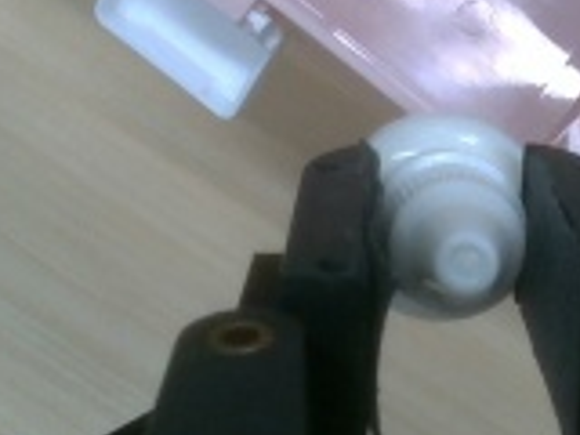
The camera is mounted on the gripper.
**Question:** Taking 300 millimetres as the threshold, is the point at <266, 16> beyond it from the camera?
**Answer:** no

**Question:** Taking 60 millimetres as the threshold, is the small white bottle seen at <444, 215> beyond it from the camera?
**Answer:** yes

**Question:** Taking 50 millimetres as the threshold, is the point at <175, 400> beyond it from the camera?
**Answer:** yes

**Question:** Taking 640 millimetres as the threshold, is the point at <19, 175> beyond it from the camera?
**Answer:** no

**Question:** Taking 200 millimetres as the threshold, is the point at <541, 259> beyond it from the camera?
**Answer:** no

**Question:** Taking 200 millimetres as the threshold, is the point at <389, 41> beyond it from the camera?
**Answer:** yes

